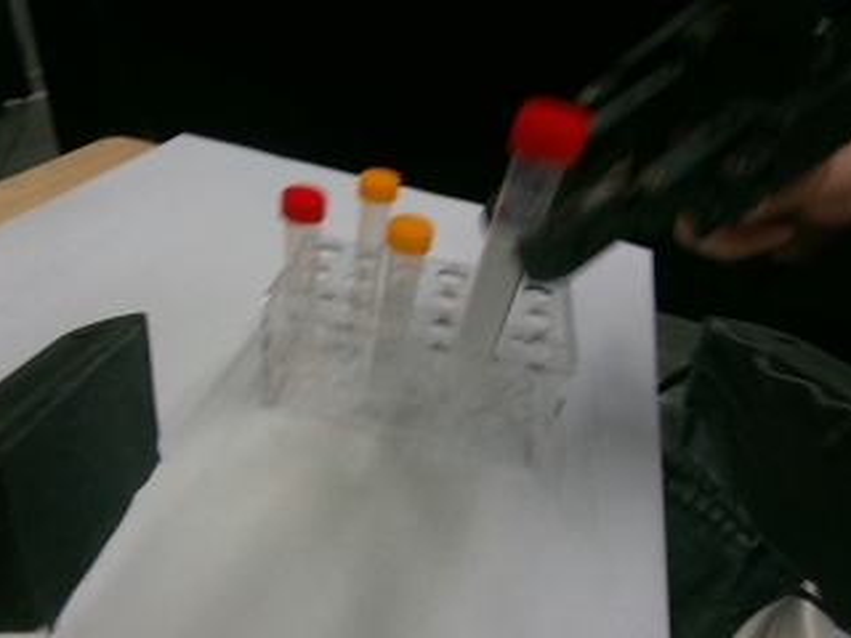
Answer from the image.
The physical width of the red cap at (x=554, y=120) comes out to 2.2 centimeters.
As far as I can tell, the red cap at (x=554, y=120) is 16.9 centimeters from the camera.
